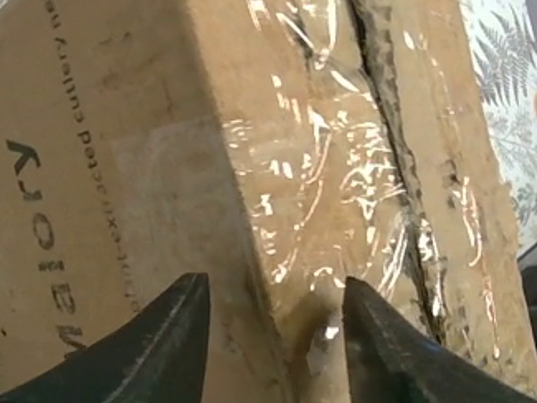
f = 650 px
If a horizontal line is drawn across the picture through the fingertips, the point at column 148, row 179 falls above it.
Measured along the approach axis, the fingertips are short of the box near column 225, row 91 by 0.026m.
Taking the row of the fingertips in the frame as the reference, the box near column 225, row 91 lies above it.
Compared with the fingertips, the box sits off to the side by 0.011m to the left.
